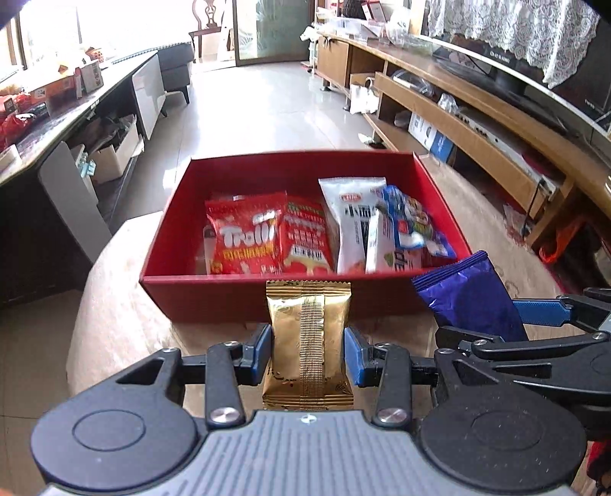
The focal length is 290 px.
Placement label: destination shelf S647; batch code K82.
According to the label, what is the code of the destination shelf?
S647
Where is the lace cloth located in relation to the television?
Draped over the television.
What's the depth to the open red rectangular box near <214, 302> (centimetres)? Answer in a sentence.
Measured from the camera, the open red rectangular box near <214, 302> is 21.8 cm away.
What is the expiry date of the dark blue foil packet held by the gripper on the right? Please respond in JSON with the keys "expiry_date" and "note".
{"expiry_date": null, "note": "The expiry date cannot be determined from the photo."}
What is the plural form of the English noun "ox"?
Oxen.
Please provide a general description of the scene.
The photo shows an indoor room with a shiny tiled floor, a long wooden cabinet on the right and a dark table on the left. In the foreground, black gripper jaws hold packaged items near an open container with several colourful packets inside. Bright light enters from the far end of the room.
What's the distance from my viewpoint to the shiny gold foil snack pack near <307, 343> (centimetres)? Answer in a sentence.
The depth at the shiny gold foil snack pack near <307, 343> is 14.5 cm.
